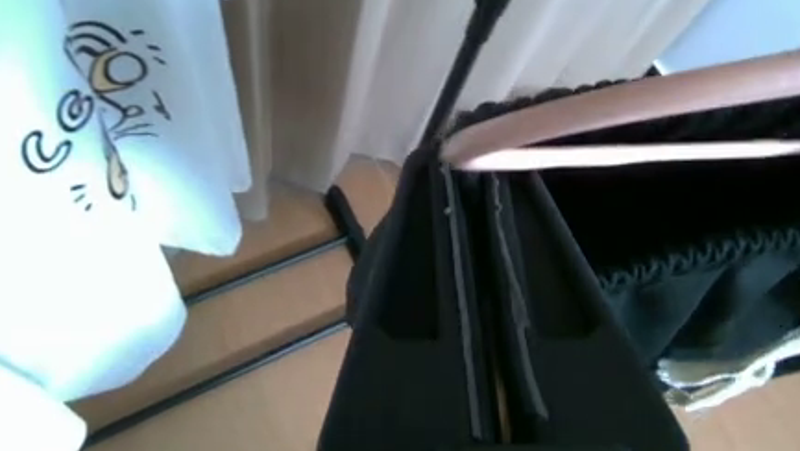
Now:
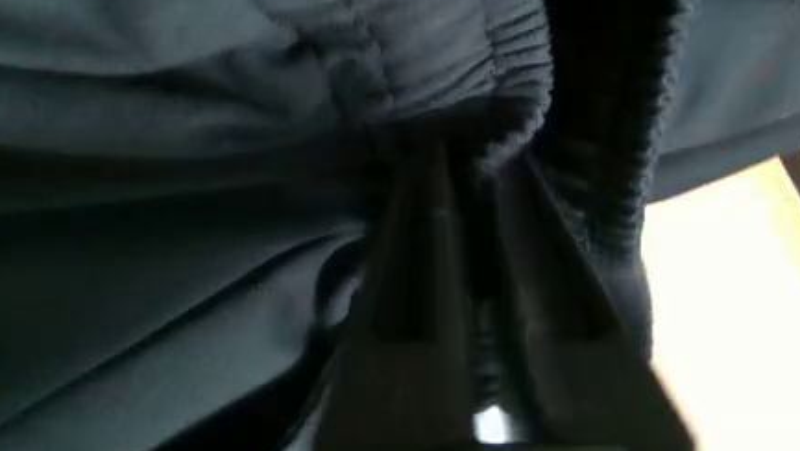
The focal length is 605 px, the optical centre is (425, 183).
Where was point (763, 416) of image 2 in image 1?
out of view
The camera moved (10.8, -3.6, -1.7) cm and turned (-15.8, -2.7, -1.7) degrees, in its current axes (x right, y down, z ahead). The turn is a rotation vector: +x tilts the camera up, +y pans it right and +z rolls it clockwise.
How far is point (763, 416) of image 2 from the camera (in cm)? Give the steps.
In image 1: out of view, so can't triangulate
Depth by eye ≈ 133.7 cm
